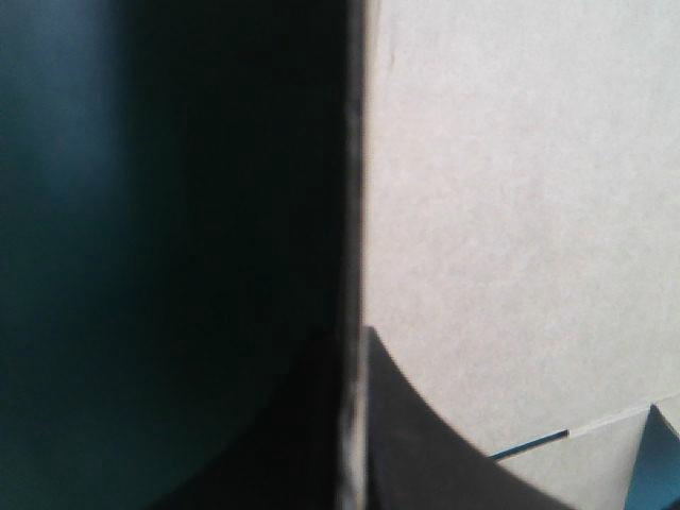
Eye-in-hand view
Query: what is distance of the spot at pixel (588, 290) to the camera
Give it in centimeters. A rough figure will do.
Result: 22
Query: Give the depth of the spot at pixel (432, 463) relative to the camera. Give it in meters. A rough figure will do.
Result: 0.07
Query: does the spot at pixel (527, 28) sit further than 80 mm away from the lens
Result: Yes
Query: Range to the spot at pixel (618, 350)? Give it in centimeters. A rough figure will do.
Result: 24
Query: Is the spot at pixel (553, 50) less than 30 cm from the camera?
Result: Yes
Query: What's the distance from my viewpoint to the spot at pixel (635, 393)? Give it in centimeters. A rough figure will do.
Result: 25
